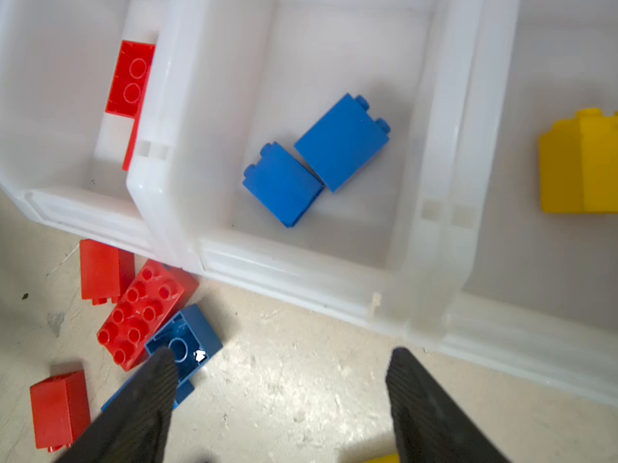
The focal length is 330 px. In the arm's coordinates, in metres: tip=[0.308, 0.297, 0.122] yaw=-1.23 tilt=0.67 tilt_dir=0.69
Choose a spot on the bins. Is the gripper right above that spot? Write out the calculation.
Bins: at (324, 283)
Where the gripper would land: (316, 315)
Error right in the picture ≈ 0.005 m
Error up in the picture ≈ 0.016 m
Picture right, in the arm's axes = (cos(yaw), sin(yaw)) = (cos(-1.23), sin(-1.23)) = (0.334, -0.942)
Picture up, in the arm's axes = (-sin(yaw), cos(yaw)) = (0.942, 0.334)
Move = error right * picture right + error up * picture up = 0.005 * (0.334, -0.942) + 0.016 * (0.942, 0.334) = (0.017, 0.001) m
New position = tip + move = (0.308, 0.297) + (0.017, 0.001) = (0.325, 0.298) m
Distance to move = sqrt(0.017^2 + 0.001^2) = 0.017 m
Lined up (within 0.02 m)? 0.017 < 0.02, so yes
